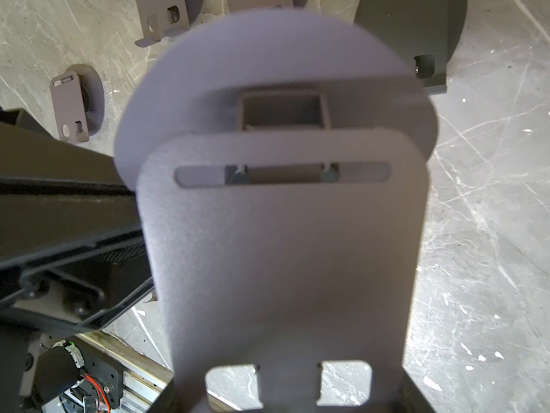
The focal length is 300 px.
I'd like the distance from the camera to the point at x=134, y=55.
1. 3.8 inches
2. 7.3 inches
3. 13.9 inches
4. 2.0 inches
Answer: 3
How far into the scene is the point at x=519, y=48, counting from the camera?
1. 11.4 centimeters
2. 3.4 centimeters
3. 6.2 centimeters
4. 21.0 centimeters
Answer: 4
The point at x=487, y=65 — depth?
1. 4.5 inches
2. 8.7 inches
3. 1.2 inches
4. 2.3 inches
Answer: 2
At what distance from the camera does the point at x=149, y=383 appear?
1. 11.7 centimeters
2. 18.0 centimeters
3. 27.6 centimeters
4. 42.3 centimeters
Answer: 4
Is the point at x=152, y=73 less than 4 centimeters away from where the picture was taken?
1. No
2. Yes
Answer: 1
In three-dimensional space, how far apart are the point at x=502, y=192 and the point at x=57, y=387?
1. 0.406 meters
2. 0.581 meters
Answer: 2
